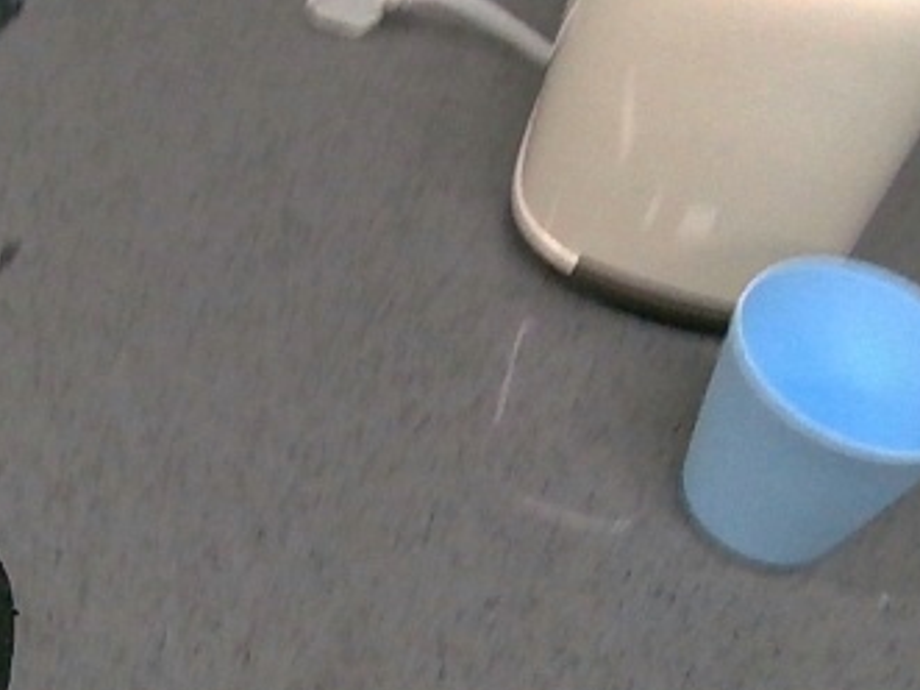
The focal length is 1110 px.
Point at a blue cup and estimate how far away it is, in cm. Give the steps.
Pixel: (851, 382)
Edge pixels: (794, 563), (890, 272)
Apparent size = √((890 − 794)² + (563 − 272)²) = 306 px
Physical size ≈ 10.0 cm
Depth = focal length × physical size ÷ apparent size = 1110 × 10.0 ÷ 306 = 36.3 cm
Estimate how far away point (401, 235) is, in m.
0.466
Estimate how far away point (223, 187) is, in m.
0.475
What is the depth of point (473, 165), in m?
0.499
